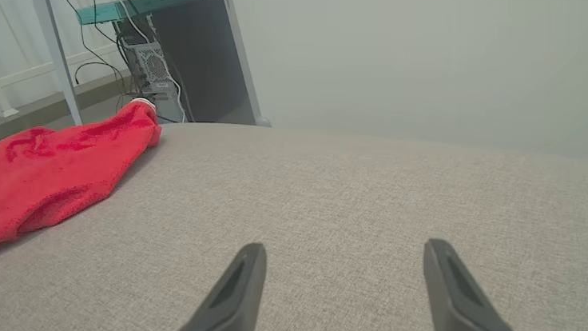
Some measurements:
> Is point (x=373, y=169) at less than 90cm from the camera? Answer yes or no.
yes
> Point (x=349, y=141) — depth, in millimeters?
about 428mm
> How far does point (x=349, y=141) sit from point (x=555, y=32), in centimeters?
about 35.0cm
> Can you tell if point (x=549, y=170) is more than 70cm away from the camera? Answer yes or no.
no
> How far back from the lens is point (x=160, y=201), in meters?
about 0.375m
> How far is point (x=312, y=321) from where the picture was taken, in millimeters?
about 205mm
